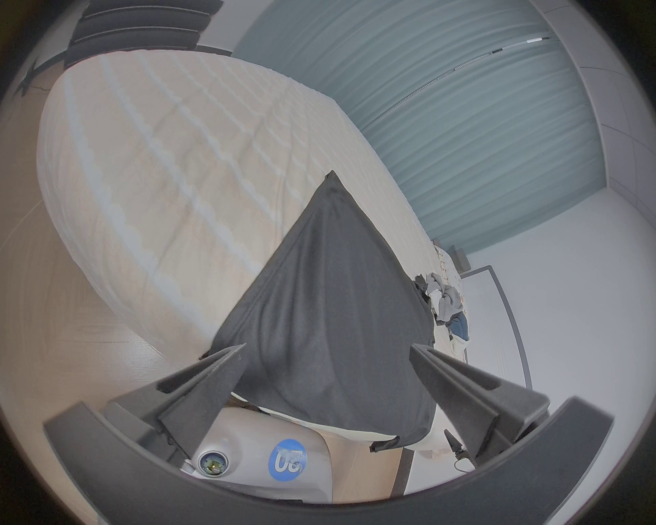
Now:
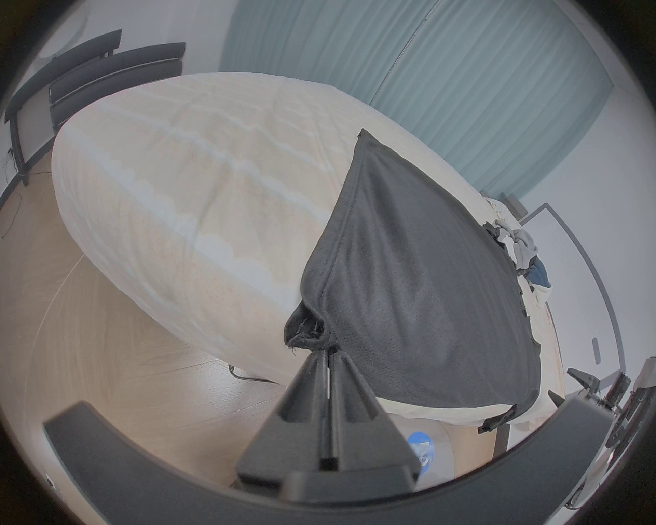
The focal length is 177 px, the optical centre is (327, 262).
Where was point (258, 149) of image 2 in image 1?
[221, 189]
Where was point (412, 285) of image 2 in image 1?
[309, 334]
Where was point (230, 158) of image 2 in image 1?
[194, 196]
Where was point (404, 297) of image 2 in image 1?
[299, 342]
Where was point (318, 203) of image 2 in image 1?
[254, 256]
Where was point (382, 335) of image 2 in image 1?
[272, 367]
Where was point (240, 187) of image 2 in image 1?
[195, 232]
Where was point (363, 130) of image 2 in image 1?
[332, 172]
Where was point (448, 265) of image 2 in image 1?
[353, 318]
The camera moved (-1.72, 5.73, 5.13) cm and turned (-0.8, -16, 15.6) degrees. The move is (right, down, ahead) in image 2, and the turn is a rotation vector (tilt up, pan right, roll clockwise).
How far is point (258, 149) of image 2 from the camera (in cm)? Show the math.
Same point in image 1: (221, 189)
Lens distortion: too large to triangulate
Estimated depth ≈ 15.9 cm
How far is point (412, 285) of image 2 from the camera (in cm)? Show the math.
Same point in image 1: (309, 334)
Lens distortion: small
Corrected for the turn = (309, 334) rotated by (0.8, 16, -15.6) degrees = (379, 328)
Parallax in y = 328 − 285 = 43 px
Pixels from centre = 328 − 262 = 66 px
Depth = (focal length × move down − pixels from centre × move ahead) ÷ parallax = (177 × 5.73 − 66 × 5.13) ÷ 43 = (1014.21 − 338.58) ÷ 43 = 675.63 ÷ 43 = 15.7 cm
